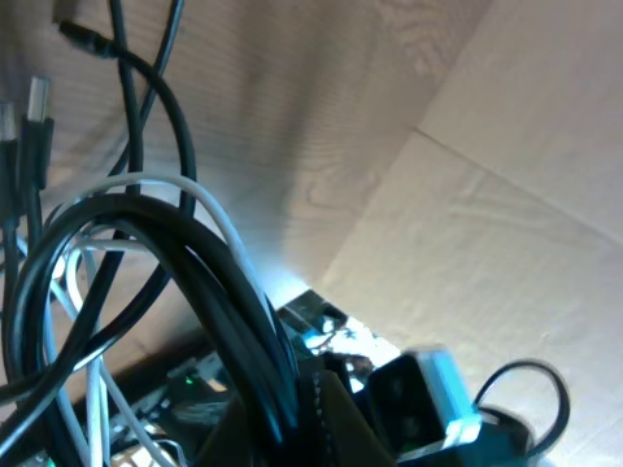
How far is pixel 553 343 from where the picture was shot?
0.80m

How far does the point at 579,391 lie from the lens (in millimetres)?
798

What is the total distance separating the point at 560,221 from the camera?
770 millimetres

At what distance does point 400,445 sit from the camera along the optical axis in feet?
0.66

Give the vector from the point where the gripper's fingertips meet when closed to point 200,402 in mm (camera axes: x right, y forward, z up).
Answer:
(-100, 303, -129)

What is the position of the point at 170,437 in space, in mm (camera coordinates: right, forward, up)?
(-136, 394, -197)

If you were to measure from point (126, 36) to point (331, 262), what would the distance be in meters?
0.79

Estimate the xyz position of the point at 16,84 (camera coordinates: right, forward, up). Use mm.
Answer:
(-109, 148, 55)

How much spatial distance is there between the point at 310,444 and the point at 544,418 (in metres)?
0.93

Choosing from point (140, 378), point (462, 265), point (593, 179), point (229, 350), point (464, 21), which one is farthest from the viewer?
point (462, 265)

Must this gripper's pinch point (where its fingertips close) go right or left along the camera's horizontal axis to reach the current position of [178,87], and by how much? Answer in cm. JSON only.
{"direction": "left", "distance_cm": 6.4}

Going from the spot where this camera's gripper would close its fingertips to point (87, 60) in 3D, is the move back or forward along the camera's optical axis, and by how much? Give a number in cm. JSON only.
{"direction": "forward", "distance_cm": 7.3}

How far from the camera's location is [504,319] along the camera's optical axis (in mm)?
831

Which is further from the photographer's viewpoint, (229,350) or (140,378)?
(140,378)

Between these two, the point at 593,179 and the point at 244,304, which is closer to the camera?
the point at 244,304

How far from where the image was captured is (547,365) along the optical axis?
0.81 metres

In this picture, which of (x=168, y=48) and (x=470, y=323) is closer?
(x=168, y=48)

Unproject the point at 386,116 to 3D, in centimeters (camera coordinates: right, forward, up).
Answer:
(10.6, 61.3, 16.8)

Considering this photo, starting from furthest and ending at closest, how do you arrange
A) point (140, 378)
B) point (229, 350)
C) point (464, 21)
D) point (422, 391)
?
point (464, 21), point (140, 378), point (422, 391), point (229, 350)

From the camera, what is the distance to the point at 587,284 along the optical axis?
2.521 ft

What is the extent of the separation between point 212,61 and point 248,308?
0.19 metres

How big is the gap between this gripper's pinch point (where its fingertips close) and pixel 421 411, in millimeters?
124

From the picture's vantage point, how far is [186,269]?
78 mm

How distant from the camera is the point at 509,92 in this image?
77.0cm

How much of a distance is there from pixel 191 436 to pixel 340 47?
1.247 ft

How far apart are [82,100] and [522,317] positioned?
2.752ft

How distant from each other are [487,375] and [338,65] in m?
0.72
